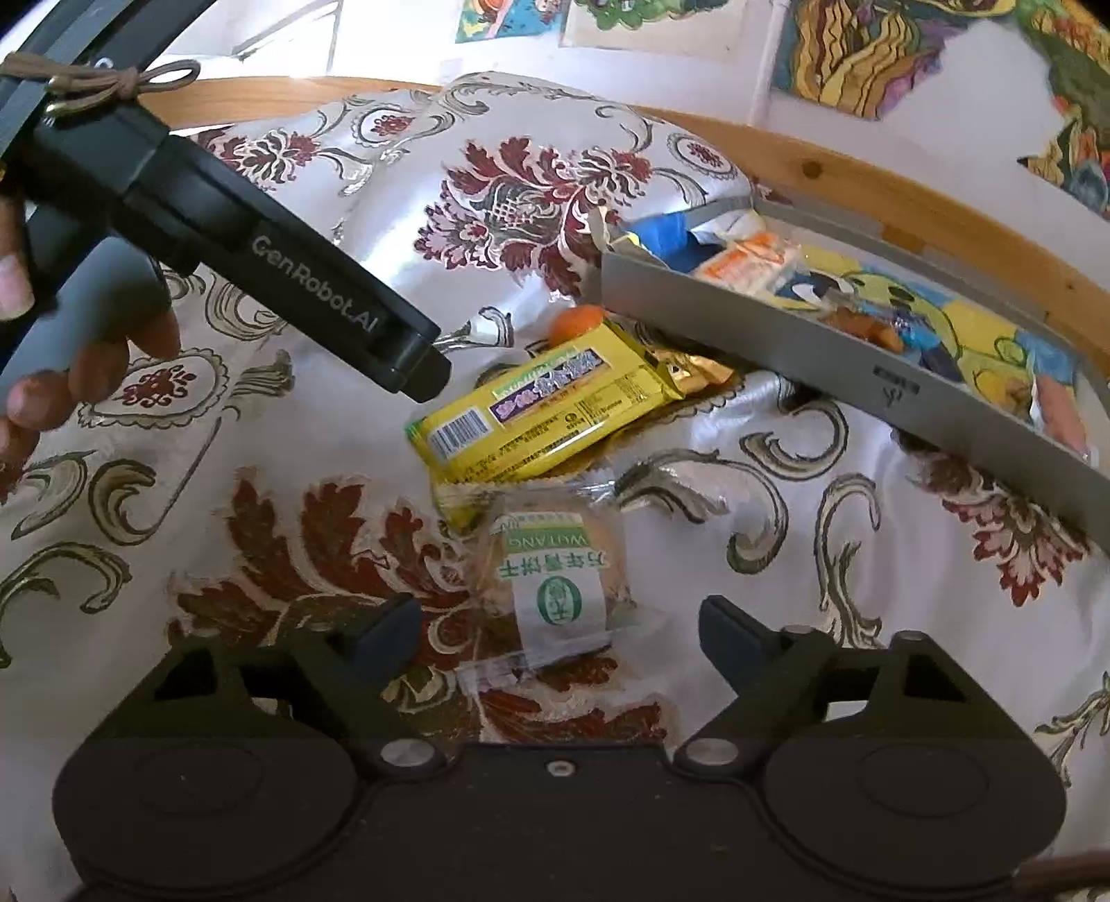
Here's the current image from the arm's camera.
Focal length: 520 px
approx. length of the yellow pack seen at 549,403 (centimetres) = 10.7
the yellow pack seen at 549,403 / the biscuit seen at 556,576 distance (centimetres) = 8.4
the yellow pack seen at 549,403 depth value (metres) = 0.210
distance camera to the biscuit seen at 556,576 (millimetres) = 151
